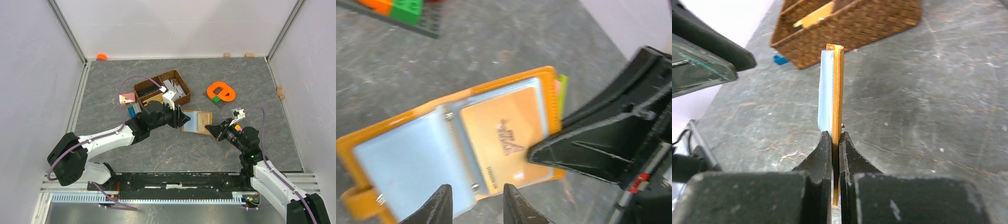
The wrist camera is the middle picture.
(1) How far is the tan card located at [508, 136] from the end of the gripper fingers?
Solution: 8.2 centimeters.
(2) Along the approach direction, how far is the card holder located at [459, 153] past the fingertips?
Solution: 6.2 centimeters.
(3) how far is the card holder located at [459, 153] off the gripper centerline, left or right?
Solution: 1.3 centimeters to the left.
